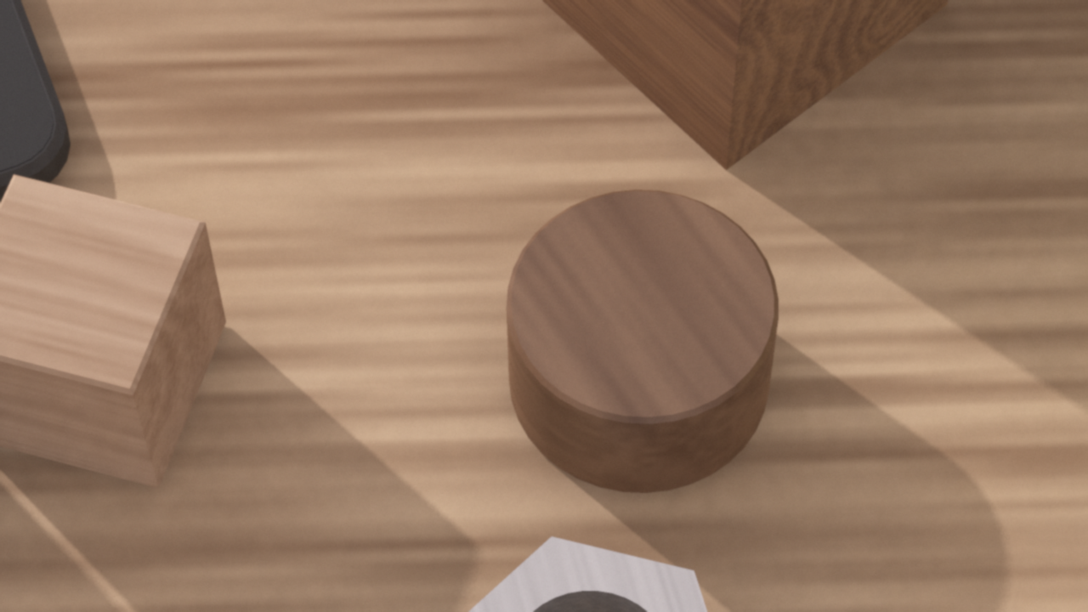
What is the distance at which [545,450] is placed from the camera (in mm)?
447

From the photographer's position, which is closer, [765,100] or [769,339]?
[769,339]

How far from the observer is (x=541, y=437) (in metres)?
0.444

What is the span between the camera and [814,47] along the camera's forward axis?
468 millimetres

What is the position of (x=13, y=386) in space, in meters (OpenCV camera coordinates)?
(-0.082, 0.012, 0.430)

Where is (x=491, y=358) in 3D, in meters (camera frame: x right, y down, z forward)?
(-0.009, 0.009, 0.459)

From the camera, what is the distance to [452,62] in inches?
19.30

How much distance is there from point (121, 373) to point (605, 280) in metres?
0.077

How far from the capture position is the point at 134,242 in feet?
1.421

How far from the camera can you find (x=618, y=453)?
0.435 m

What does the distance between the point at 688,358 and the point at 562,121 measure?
70 millimetres

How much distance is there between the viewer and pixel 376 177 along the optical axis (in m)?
0.478

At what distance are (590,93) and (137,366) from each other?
106mm

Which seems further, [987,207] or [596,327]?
[987,207]

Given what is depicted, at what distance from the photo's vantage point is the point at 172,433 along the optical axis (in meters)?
0.447

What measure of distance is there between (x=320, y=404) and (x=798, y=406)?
0.258 ft

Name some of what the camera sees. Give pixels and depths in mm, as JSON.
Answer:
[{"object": "block", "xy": [101, 328], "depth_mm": 425}]

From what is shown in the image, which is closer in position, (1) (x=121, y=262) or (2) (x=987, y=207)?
(1) (x=121, y=262)
